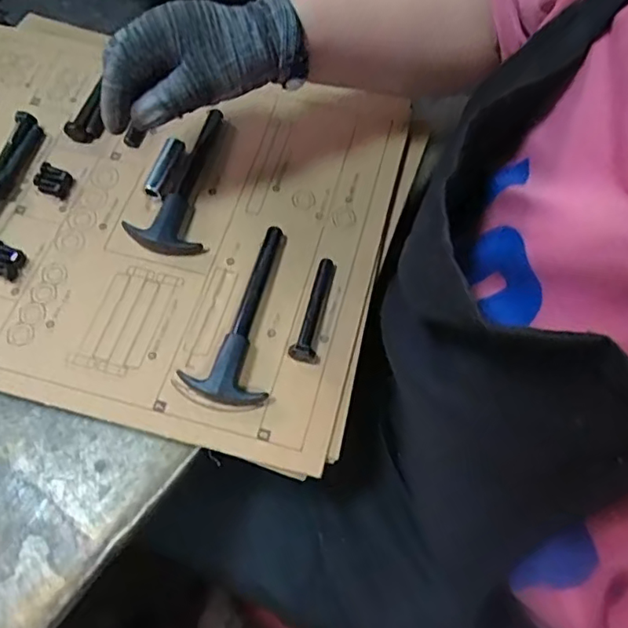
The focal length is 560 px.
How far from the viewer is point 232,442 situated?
0.338m

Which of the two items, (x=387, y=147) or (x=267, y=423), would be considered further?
(x=387, y=147)

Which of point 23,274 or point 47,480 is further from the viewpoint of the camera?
point 23,274

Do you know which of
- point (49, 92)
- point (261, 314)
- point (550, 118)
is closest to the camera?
point (550, 118)

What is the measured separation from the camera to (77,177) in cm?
42.8

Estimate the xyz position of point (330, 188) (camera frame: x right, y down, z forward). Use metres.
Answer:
(0.013, -0.096, 0.426)

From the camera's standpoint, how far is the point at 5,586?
320 mm

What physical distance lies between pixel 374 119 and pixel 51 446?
33.7 cm

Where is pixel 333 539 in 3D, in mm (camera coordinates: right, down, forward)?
(13, 155, 386)

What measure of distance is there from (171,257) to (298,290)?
0.093m

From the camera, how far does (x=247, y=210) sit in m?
0.418

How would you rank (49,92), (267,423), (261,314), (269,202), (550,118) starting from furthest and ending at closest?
1. (49,92)
2. (269,202)
3. (261,314)
4. (267,423)
5. (550,118)

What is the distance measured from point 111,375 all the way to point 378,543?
0.207 metres

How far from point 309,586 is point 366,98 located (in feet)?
1.232

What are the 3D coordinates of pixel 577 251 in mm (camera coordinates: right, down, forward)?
(94, -22, 200)

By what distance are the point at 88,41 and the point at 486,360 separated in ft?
1.503

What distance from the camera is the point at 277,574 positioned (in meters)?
0.420

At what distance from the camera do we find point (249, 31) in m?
0.346

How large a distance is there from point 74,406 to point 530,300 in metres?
0.276

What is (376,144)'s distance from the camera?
0.446 m

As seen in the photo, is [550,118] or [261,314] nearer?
[550,118]

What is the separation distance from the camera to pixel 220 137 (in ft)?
1.469

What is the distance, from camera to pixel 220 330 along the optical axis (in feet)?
1.227
